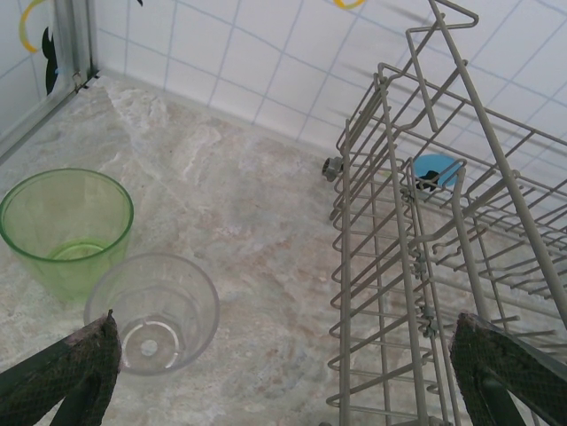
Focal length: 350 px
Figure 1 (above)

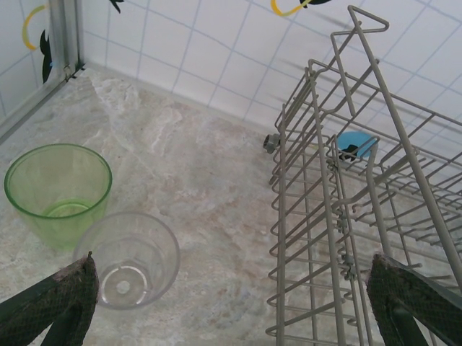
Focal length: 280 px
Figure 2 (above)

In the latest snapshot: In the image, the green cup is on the left.
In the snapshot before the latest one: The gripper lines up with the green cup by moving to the left.
